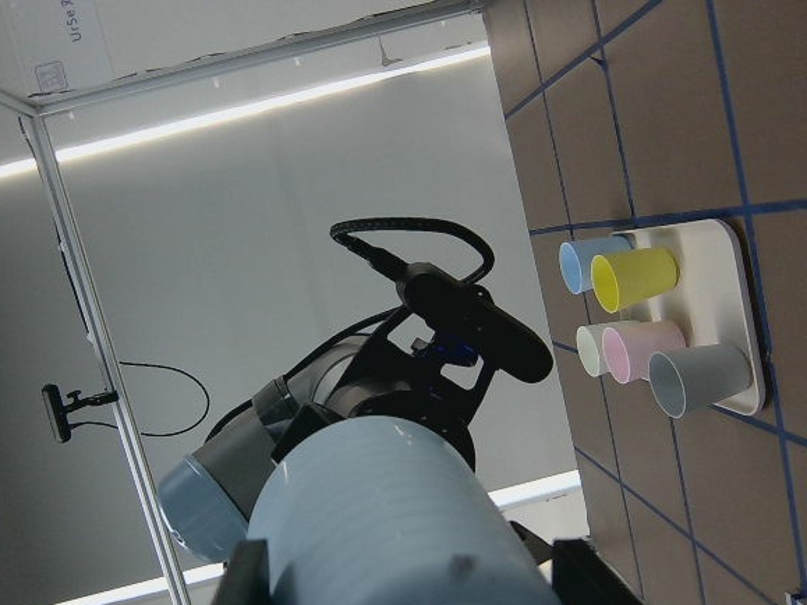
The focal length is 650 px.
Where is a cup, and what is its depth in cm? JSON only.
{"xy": [697, 377], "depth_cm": 69.3}
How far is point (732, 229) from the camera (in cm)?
67.5
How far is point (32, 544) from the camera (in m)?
2.714
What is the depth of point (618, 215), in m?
0.928
